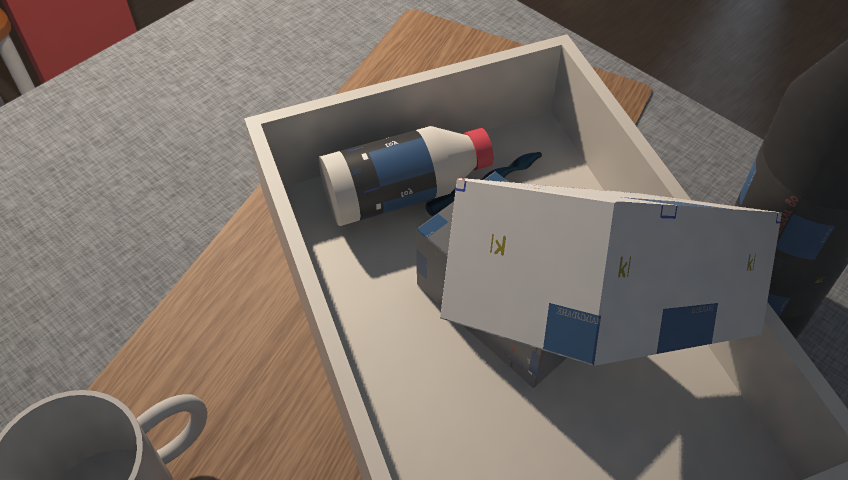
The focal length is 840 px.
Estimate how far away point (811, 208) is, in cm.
46.7
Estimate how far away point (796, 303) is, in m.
0.535
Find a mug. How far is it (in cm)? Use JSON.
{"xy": [94, 438], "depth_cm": 51.5}
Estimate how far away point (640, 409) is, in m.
0.548
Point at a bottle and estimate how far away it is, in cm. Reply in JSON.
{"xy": [400, 171], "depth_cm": 60.7}
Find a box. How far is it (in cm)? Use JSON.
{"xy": [605, 269], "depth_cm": 35.2}
